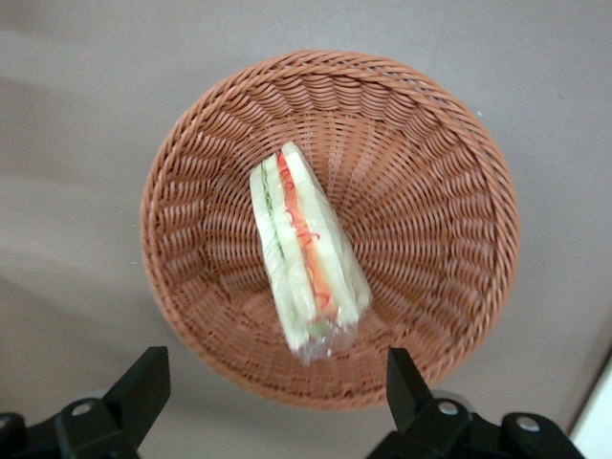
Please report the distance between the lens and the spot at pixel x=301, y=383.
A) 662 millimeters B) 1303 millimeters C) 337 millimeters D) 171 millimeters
C
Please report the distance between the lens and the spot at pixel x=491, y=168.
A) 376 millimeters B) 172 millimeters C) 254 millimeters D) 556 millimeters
C
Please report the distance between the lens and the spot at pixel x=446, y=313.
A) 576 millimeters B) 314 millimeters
B
